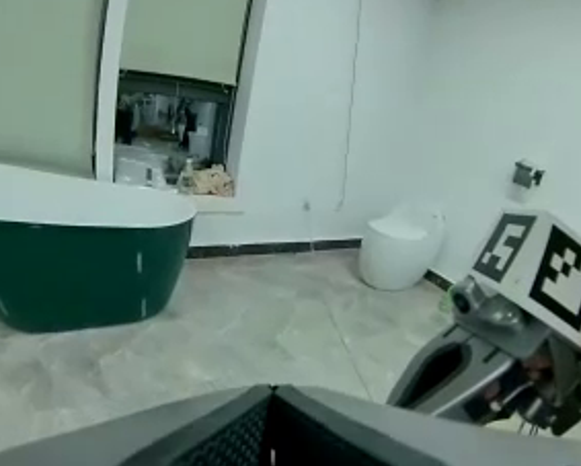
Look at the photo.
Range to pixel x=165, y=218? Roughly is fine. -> Around 151 cm.
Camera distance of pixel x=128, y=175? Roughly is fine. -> Around 177 cm.
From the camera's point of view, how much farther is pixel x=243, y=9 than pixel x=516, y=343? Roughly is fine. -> Around 153 cm.
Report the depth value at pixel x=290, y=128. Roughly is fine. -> Around 204 cm.
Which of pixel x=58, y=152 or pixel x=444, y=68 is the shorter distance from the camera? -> Pixel x=58, y=152.
